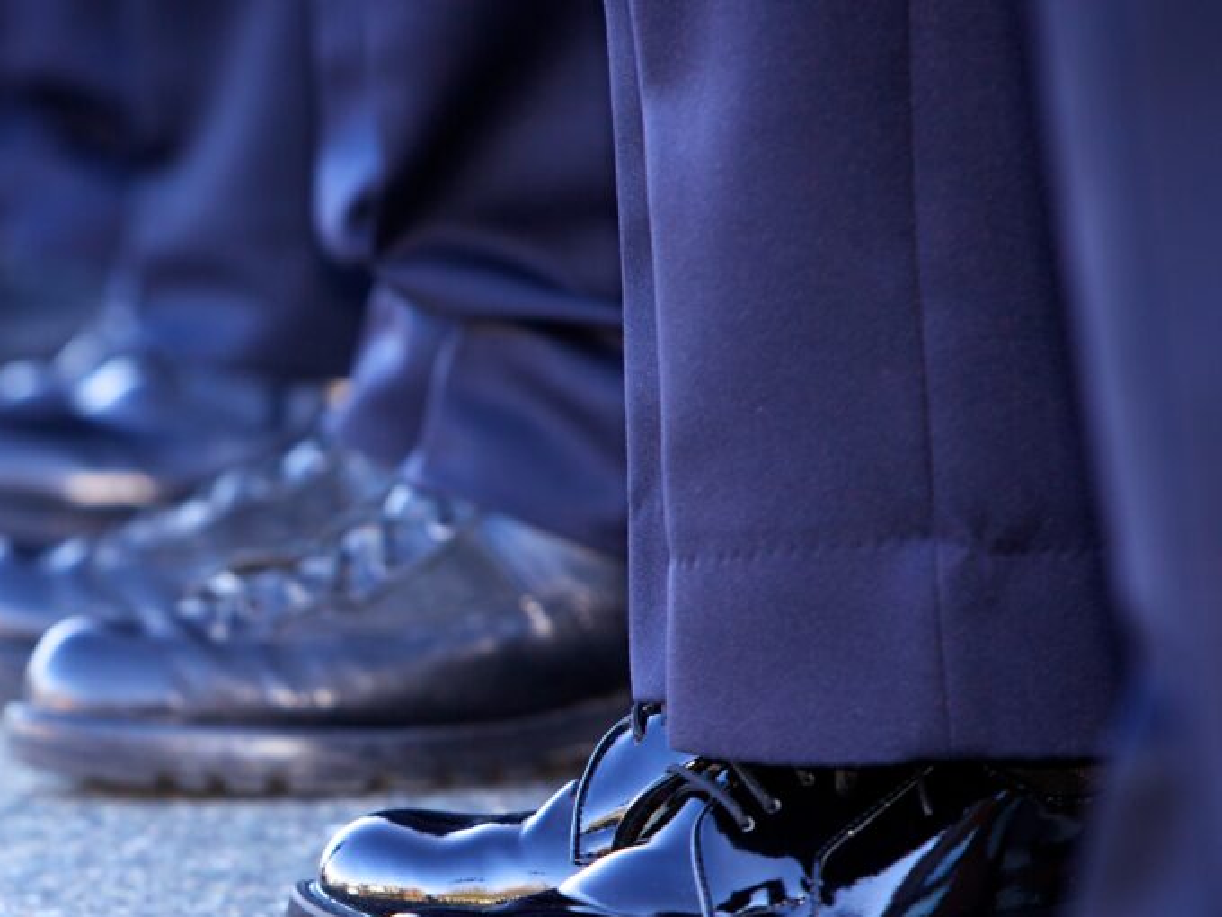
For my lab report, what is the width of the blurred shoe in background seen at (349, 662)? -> 0.11 metres.
